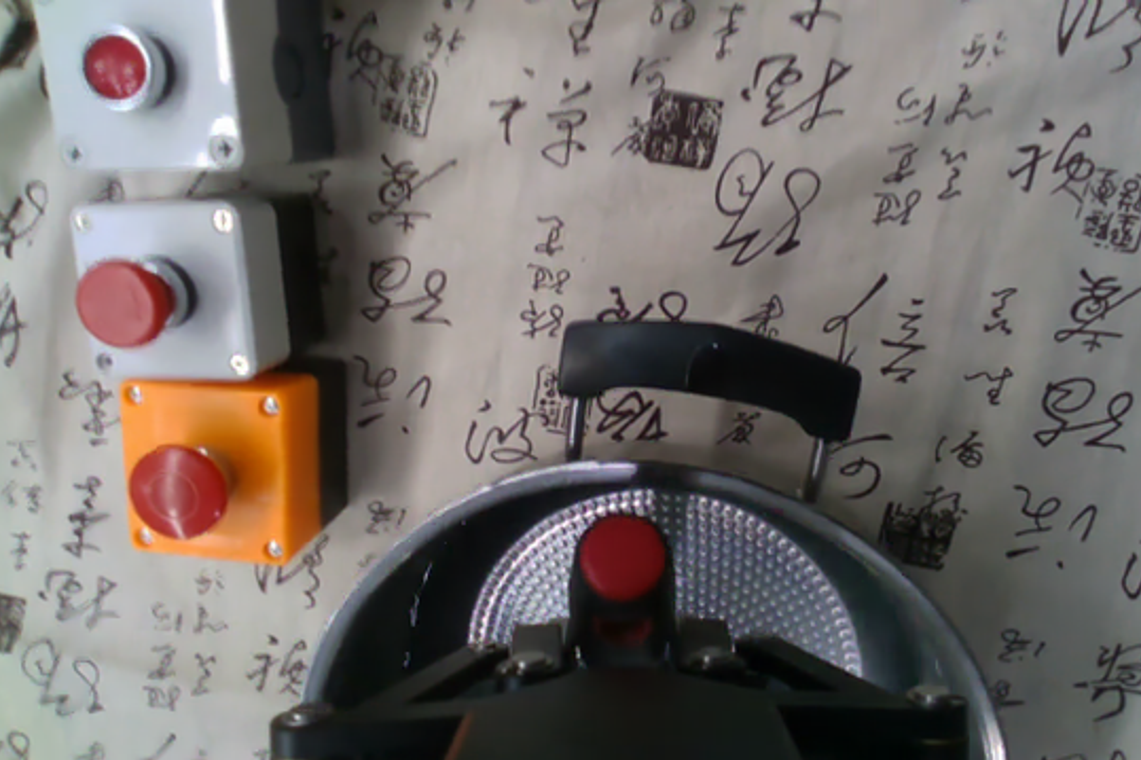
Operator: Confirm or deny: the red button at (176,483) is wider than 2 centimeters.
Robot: yes
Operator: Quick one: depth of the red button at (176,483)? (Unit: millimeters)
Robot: 382
